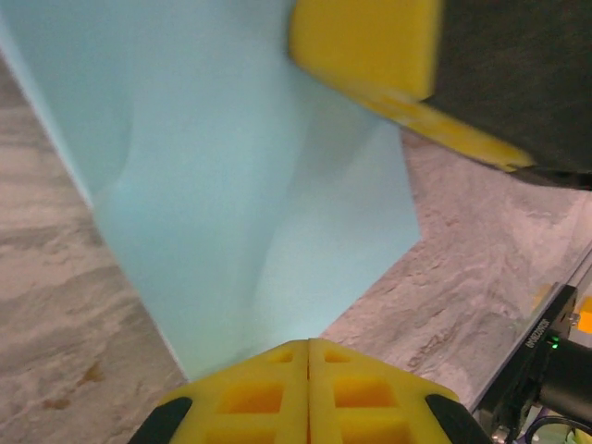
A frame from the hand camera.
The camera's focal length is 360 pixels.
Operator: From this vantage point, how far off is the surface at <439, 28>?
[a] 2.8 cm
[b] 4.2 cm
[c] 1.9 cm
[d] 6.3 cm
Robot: d
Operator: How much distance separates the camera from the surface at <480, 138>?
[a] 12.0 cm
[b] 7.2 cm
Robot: b
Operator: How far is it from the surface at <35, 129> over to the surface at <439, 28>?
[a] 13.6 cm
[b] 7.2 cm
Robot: b
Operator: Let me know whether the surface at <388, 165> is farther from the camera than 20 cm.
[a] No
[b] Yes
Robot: a
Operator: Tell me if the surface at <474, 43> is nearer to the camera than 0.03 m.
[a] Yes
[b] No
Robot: b
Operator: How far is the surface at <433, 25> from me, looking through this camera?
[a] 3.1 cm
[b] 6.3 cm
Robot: b
